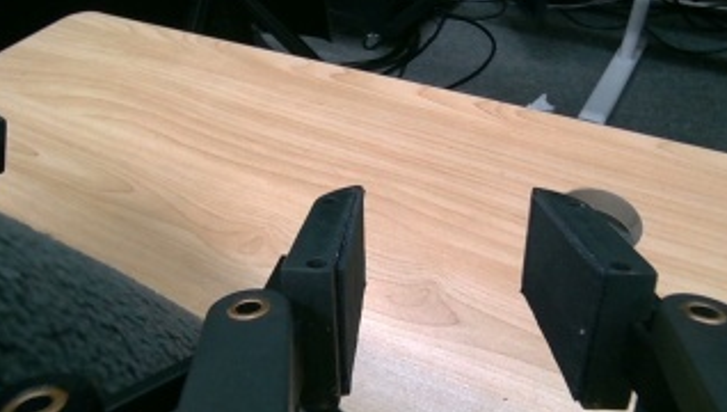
Which of pixel x=417, y=207 or pixel x=296, y=26 is the shorter distance from the camera?
1) pixel x=417, y=207 2) pixel x=296, y=26
1
Which is closest to the camera between pixel x=437, y=278 and pixel x=12, y=83?
1) pixel x=437, y=278 2) pixel x=12, y=83
1
Pixel x=156, y=165 and pixel x=462, y=67: how much farther off is the second one?
1) 45.0 inches 2) 78.0 inches 3) 25.9 inches
1
Please determine how far apart pixel x=501, y=1 and pixel x=462, y=67 are.
1) 17.3 inches 2) 10.8 inches
1
what is distance of pixel x=501, y=1 to the camera
1) 293.6 inches 2) 141.8 inches 3) 33.1 inches 4) 68.5 inches
4
